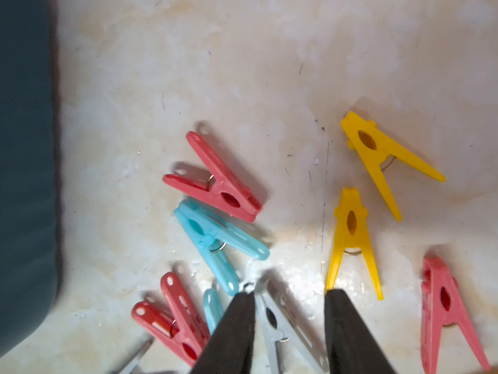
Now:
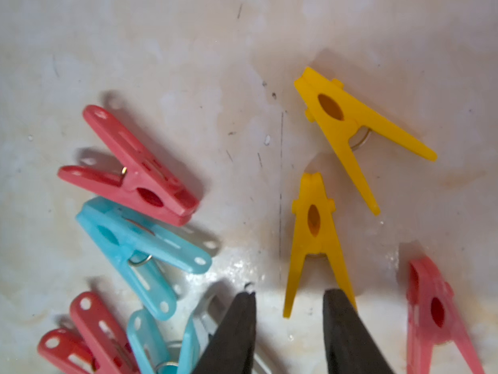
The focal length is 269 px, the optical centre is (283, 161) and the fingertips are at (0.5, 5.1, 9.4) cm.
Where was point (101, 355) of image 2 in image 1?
[181, 322]
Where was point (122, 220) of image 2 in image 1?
[206, 216]
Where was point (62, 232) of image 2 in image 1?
[154, 225]
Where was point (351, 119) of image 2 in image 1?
[381, 149]
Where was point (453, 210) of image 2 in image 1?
[458, 221]
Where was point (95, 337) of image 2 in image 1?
[178, 307]
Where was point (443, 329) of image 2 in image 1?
[449, 314]
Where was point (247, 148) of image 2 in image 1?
[300, 167]
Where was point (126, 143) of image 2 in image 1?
[214, 159]
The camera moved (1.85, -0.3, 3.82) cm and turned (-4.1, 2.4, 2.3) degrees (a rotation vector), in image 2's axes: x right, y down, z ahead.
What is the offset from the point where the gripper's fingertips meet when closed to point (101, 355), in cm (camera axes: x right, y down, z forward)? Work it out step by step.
Same point in image 1: (181, 322)
Lens distortion: small
With the camera's turn undone = (181, 322) rotated by (4.1, -2.4, -2.3) degrees = (178, 303)
Shift in x = 178 - 101 = 77 px
Pixels from centre = 178 - 283 = -105 px
Depth = (focal length · move right - pixels from centre · move ahead) / shift = (269 · 1.85 - (-105) · 3.82) / 77 = (497.65 - (-401.1)) / 77 = 898.75 / 77 = 11.7 cm
Right of the camera ≈ -8.0 cm
Down from the camera ≈ 7.9 cm
Offset = (right, down, depth) - fingertips = (-8.0, 7.9, 11.7) - (0.5, 5.1, 9.4) = (-8.5, 2.8, 2.3) cm
If I closed now, would that point be between the fingertips? no
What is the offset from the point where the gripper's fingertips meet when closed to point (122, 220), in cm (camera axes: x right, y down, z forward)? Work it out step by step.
Same point in image 1: (206, 216)
Lens distortion: small
With the camera's turn undone = (206, 216) rotated by (4.1, -2.4, -2.3) degrees = (197, 200)
Shift in x = 197 - 122 = 75 px
Pixels from centre = 197 - 283 = -86 px
Depth = (focal length · move right - pixels from centre · move ahead) / shift = (269 · 1.85 - (-86) · 3.82) / 75 = (497.65 - (-328.52)) / 75 = 826.17 / 75 = 11.0 cm
Right of the camera ≈ -6.6 cm
Down from the camera ≈ 2.2 cm
Offset = (right, down, depth) - fingertips = (-6.6, 2.2, 11.0) - (0.5, 5.1, 9.4) = (-7.1, -2.9, 1.6) cm
If I closed now, would that point be between the fingertips? no
